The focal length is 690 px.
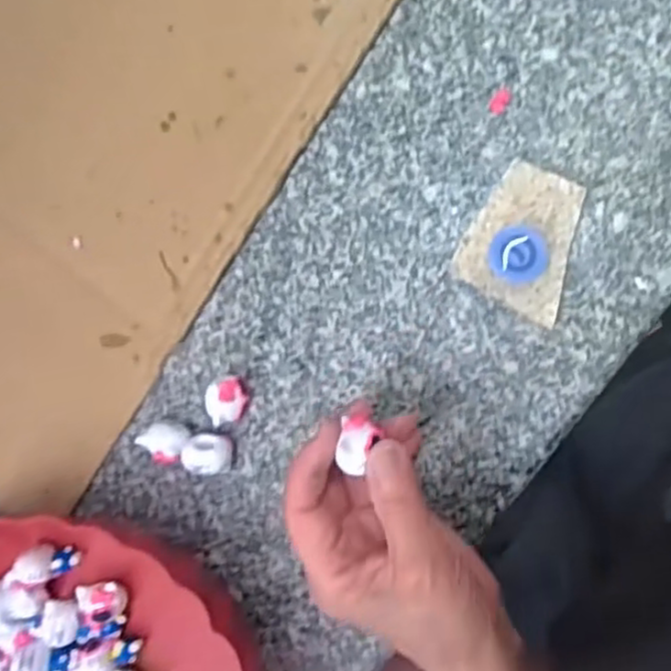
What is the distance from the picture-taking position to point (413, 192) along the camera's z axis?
0.373 m

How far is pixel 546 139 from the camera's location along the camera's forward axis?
1.108ft

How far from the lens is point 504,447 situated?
378mm

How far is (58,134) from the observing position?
45.0 centimetres

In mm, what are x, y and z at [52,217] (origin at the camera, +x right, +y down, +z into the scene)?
(-158, -75, 467)

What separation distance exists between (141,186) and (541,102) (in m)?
0.236

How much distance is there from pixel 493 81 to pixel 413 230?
3.60 inches

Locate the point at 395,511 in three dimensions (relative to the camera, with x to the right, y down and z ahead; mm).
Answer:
(31, 76, 321)

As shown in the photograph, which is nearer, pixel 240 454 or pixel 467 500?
pixel 467 500

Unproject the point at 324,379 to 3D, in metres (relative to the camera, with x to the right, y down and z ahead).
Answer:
(0.000, 0.022, 0.416)

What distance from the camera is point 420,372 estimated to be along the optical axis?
390 mm

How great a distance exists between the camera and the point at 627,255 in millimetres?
331

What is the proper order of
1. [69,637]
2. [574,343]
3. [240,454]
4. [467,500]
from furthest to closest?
1. [69,637]
2. [240,454]
3. [467,500]
4. [574,343]

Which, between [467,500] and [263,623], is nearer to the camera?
[467,500]

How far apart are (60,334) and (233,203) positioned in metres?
0.139

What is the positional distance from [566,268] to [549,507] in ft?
0.639

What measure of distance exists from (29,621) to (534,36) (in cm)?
45.9

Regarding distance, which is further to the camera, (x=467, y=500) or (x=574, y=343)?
(x=467, y=500)

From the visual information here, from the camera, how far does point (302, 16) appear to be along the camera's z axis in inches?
14.66

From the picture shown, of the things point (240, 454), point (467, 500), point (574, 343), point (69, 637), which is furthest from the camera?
point (69, 637)

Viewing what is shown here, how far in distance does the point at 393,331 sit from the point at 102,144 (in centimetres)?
20.4

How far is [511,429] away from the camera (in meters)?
0.374

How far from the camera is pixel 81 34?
1.420 feet
